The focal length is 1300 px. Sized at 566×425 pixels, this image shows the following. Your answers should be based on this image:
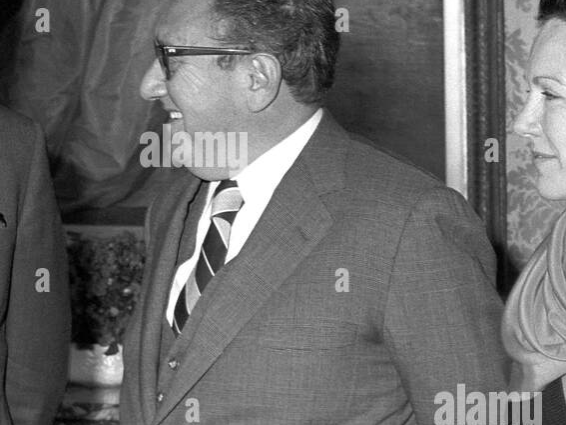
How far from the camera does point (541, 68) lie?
6.37ft

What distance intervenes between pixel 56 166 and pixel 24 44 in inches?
17.9

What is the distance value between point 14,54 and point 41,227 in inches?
87.9

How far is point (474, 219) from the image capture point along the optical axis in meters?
2.10

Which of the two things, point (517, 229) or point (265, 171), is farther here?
point (517, 229)

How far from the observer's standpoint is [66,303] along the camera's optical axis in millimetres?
2603

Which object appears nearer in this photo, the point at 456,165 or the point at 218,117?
the point at 218,117

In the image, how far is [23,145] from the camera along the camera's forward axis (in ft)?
8.24

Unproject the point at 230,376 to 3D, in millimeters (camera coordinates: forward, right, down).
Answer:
(2049, -84, 258)

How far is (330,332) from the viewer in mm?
2028

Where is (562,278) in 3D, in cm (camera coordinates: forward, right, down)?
(198, 42, 10)

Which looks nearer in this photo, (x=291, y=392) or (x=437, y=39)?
(x=291, y=392)

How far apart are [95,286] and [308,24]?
2393 mm

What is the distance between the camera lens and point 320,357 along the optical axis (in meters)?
2.03

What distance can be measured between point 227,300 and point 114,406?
218cm

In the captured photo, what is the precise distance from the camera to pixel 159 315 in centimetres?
218

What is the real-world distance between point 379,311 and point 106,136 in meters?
2.68

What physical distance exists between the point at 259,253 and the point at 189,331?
0.17m

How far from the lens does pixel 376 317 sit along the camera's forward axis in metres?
2.03

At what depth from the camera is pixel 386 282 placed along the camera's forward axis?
6.65ft

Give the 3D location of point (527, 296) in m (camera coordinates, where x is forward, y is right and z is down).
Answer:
(2.03, 0.38, 0.13)
